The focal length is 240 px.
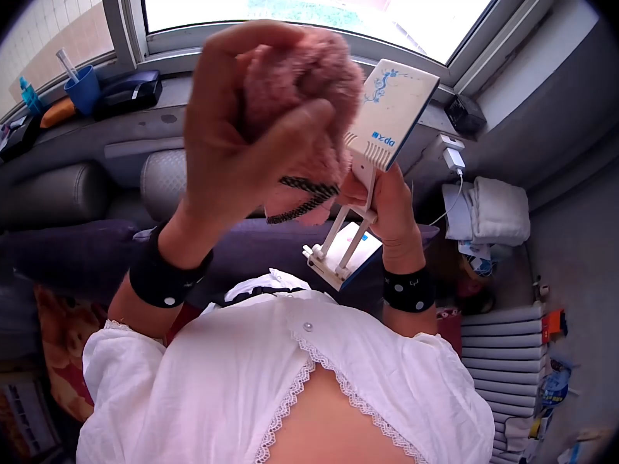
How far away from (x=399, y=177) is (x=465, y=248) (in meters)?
0.598

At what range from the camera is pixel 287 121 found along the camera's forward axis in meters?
0.090

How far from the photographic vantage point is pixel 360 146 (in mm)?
175

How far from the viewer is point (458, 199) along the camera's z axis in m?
0.633

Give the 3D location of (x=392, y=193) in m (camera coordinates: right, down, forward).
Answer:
(0.072, -0.034, 0.195)

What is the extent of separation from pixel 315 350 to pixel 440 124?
57.2cm

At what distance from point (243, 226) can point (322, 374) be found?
32.8cm

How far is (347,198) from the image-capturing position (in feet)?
0.752

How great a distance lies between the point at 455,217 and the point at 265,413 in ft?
2.333

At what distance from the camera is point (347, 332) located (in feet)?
0.687

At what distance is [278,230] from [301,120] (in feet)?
1.227

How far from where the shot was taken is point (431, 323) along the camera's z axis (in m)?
0.276

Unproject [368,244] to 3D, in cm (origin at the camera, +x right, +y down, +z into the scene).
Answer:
(8.3, 1.8, 32.6)

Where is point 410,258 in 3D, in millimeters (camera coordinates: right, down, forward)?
(113, 29, 247)

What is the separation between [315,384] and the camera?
0.156m

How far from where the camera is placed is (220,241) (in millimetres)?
430

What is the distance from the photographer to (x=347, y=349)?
188mm

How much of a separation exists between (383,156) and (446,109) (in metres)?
0.546
